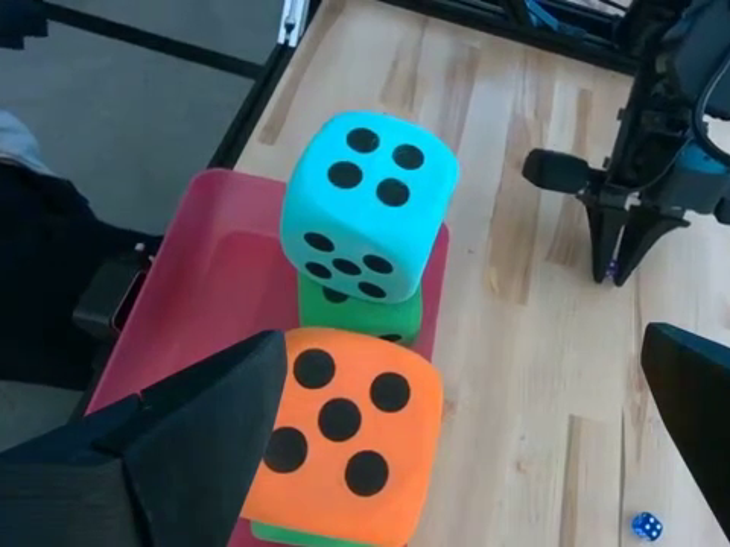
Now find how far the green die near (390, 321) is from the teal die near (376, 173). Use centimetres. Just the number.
9.8
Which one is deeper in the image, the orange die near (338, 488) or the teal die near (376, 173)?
teal die
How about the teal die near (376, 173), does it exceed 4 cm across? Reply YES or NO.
YES.
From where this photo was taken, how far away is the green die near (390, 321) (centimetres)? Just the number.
30.9
